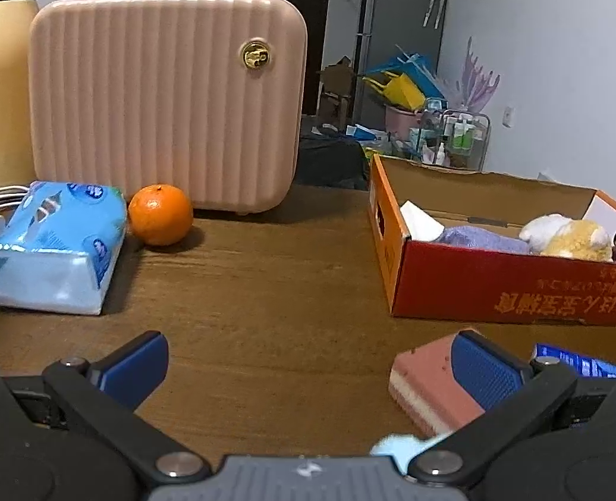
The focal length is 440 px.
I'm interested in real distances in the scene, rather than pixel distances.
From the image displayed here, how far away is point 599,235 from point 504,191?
190 mm

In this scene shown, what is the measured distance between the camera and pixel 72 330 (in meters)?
0.291

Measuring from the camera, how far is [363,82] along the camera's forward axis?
2795 millimetres

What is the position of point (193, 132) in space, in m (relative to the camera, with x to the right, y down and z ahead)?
(-0.116, -0.118, 0.427)

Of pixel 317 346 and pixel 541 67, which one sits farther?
pixel 541 67

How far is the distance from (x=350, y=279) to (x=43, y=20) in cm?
41.0

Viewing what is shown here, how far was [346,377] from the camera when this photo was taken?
0.287 meters

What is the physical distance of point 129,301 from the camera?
0.333 meters

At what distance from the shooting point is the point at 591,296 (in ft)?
1.100

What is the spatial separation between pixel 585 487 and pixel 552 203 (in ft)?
1.868

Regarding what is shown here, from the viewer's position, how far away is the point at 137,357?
117mm

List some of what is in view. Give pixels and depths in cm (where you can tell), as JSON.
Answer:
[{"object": "blue wipes pack", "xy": [54, 240], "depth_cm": 28.9}, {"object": "purple cloth", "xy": [483, 240]}, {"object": "pink sponge", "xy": [432, 391], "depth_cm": 23.7}, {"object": "pink ribbed case", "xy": [169, 109], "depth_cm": 41.4}, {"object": "orange cardboard box", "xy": [528, 290], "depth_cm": 33.3}, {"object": "yellow plush toy", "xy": [565, 240], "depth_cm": 36.8}]

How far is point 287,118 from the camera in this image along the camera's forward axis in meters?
0.431

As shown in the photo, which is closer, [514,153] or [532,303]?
[532,303]

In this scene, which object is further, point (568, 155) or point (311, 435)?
point (568, 155)

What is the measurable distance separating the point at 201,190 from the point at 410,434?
32.4 centimetres

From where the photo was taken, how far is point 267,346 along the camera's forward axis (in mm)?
308

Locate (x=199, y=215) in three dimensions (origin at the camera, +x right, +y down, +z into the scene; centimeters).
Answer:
(-12.0, -3.9, 48.3)
